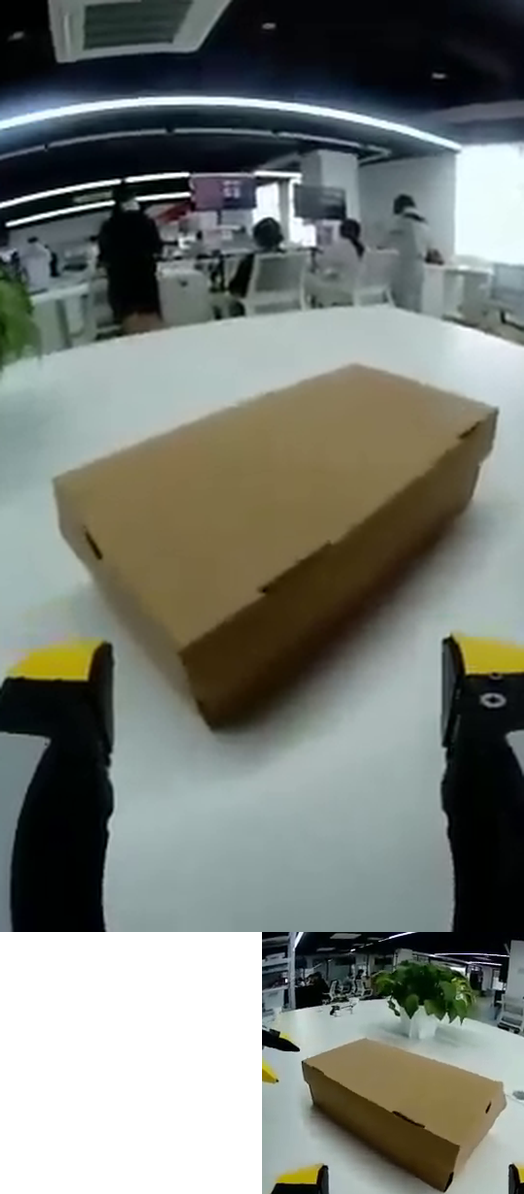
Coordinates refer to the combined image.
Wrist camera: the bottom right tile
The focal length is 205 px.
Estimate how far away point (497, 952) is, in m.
4.93
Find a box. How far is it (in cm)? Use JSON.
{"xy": [403, 1103], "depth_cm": 23.2}
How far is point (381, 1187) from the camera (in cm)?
22.2
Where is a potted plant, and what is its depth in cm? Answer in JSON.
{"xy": [422, 993], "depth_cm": 63.3}
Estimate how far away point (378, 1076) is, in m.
0.28
